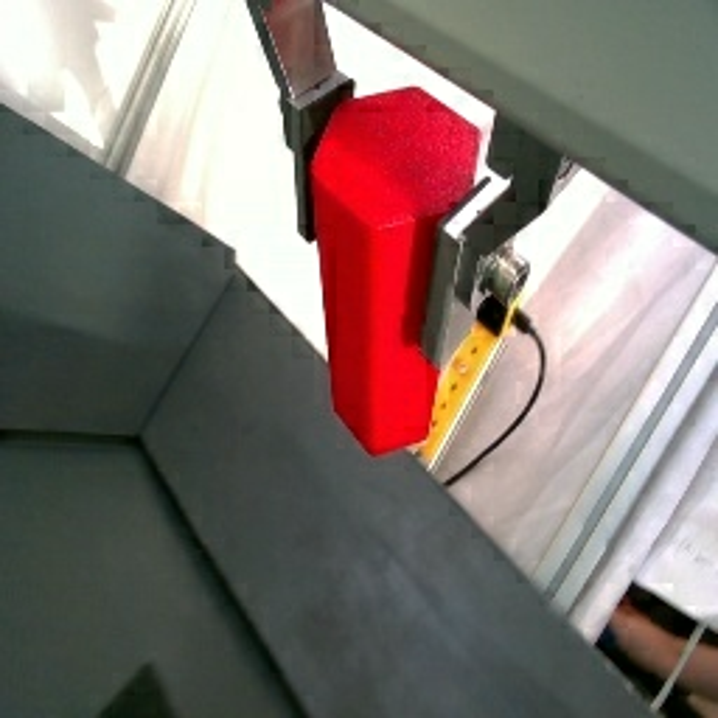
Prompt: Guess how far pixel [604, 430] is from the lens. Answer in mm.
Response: about 475 mm

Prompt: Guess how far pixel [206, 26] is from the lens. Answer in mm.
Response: about 861 mm

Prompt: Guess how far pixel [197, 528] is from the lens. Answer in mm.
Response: about 403 mm

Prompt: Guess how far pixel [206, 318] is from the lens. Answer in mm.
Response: about 544 mm

